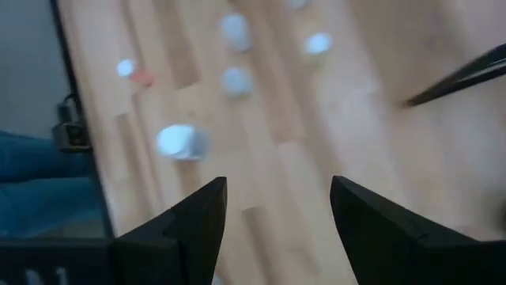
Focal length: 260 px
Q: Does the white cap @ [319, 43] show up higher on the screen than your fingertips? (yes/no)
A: yes
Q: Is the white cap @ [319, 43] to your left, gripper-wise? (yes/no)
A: no
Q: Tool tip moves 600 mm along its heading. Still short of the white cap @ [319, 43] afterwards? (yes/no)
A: no
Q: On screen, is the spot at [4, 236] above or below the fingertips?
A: below
